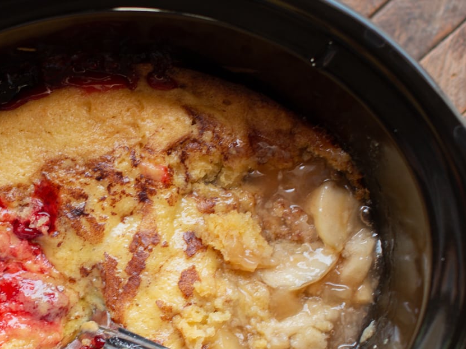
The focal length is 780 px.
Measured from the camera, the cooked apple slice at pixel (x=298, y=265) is 38.2 cm away.
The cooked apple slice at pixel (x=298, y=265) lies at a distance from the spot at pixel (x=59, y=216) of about 11.9 cm.
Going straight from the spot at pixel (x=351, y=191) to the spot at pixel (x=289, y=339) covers 8.0 cm.
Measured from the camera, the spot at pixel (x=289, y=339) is 38.0 cm away.
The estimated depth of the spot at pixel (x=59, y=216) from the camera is 37.8 cm.
